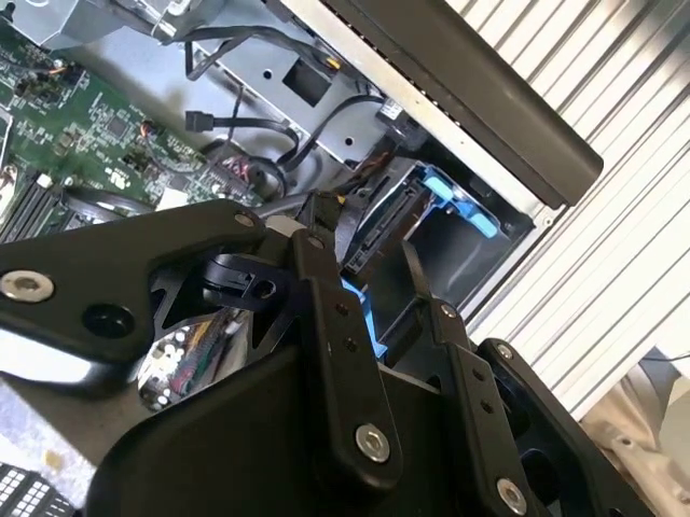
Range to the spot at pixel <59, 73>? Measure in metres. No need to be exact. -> Approximately 0.30 m.
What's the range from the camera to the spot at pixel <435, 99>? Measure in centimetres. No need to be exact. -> Approximately 19 cm.
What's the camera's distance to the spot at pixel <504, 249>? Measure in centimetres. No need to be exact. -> Approximately 23 cm.
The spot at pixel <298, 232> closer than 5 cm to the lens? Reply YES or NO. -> NO.
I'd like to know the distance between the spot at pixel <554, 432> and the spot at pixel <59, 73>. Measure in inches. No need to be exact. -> Approximately 14 in.
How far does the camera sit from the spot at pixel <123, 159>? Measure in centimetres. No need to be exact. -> Approximately 32 cm.
